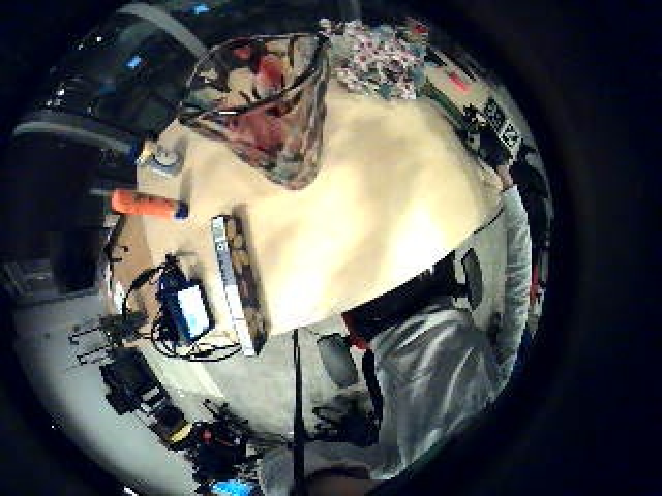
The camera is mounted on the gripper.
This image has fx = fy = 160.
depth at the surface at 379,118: 216mm.
